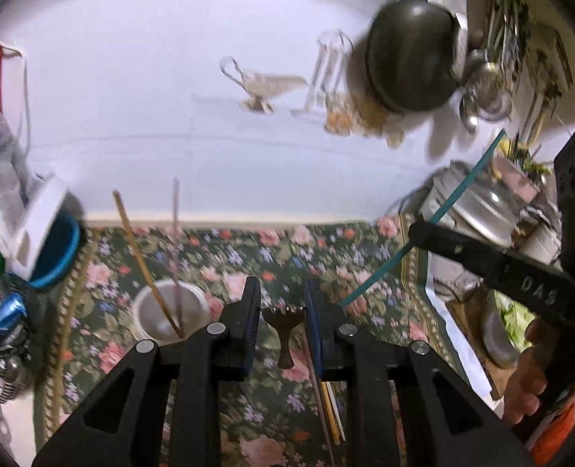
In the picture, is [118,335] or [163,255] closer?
[118,335]

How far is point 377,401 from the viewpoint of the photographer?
0.158ft

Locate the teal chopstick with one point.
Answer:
[461,192]

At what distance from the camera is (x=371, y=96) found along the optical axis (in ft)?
1.138

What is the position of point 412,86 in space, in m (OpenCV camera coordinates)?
(0.197, -0.226, 0.280)

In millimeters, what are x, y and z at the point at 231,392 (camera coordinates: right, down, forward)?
(-72, 212, 257)

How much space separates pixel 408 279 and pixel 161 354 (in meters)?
0.531

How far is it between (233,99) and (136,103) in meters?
0.150

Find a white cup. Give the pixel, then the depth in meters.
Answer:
(169, 316), 0.254 meters

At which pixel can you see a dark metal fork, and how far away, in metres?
[284, 323], 0.116 metres

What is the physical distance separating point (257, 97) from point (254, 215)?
0.764ft

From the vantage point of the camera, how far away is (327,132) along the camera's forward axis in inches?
15.02

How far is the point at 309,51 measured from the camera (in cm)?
27.4

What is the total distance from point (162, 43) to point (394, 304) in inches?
23.85

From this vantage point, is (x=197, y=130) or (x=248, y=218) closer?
(x=197, y=130)

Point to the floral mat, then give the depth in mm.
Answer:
[283,250], 475 mm

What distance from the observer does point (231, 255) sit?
0.433 metres

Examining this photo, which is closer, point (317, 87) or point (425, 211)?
point (317, 87)

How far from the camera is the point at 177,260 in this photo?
0.391 meters

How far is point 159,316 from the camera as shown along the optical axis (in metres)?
0.256

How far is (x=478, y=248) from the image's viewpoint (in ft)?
0.305
